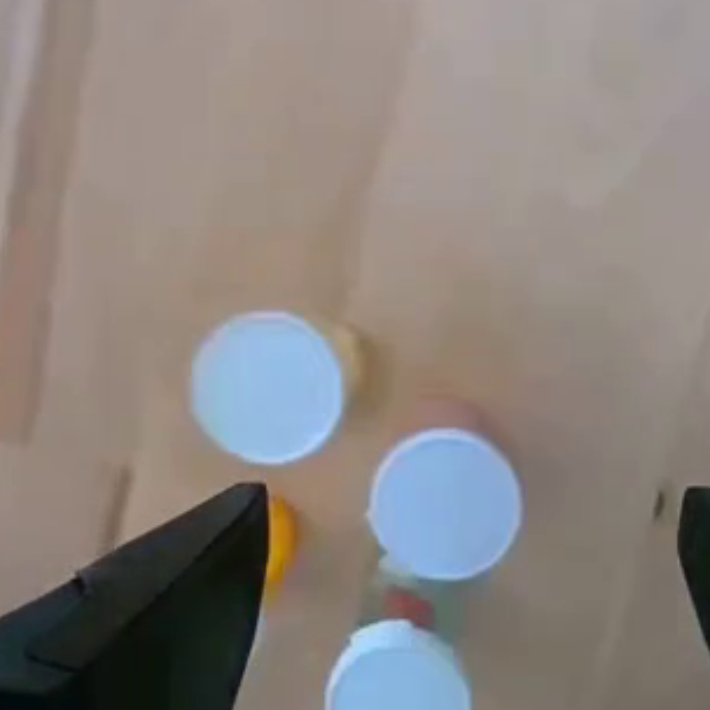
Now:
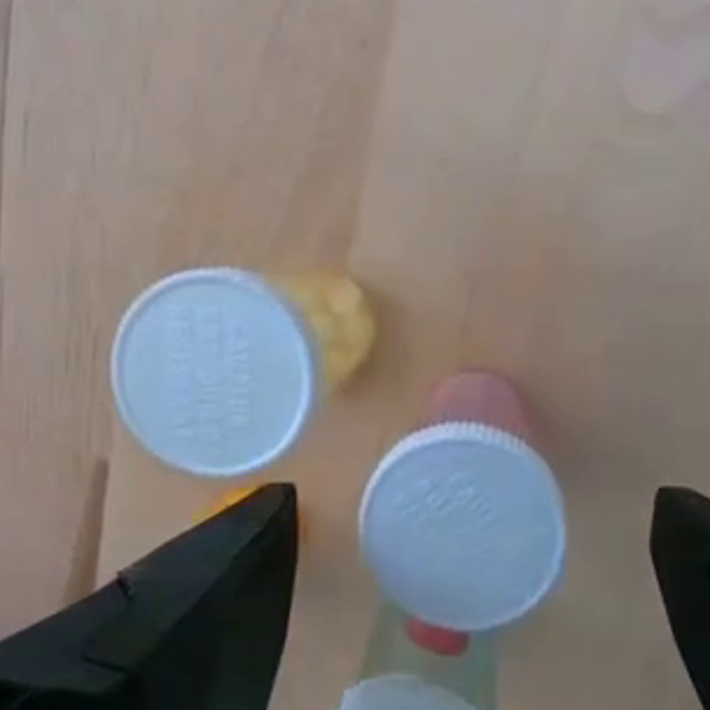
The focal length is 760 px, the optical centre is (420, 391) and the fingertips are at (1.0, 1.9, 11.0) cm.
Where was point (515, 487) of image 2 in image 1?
[487, 476]
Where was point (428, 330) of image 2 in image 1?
[410, 364]
